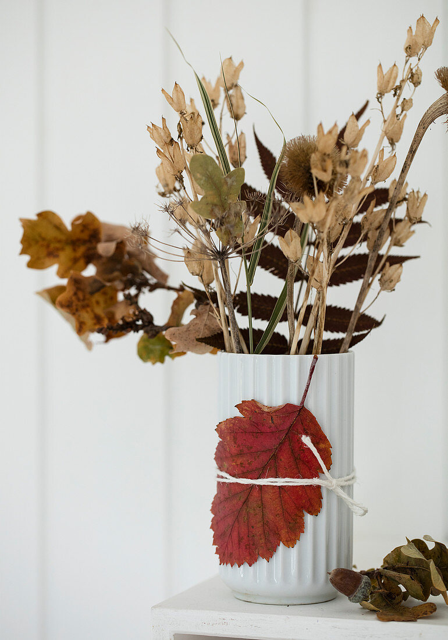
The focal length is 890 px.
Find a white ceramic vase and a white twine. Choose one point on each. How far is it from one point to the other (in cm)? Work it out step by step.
White ceramic vase: pixel (334, 515), depth ≈ 55.8 cm
White twine: pixel (306, 482), depth ≈ 54.5 cm
Gap across the image ≈ 3.0 cm
Depth gap = 55.8 - 54.5 = 1.3 cm
Total distance = sqrt(gap across the image^2 + depth gap^2) = sqrt(3.0^2 + 1.3^2) = 3.3 cm
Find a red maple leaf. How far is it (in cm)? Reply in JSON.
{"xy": [266, 459], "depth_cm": 54.7}
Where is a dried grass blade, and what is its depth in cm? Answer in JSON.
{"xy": [209, 115], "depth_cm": 55.0}
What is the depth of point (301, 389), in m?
0.552
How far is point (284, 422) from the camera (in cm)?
54.8
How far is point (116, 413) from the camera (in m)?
0.825
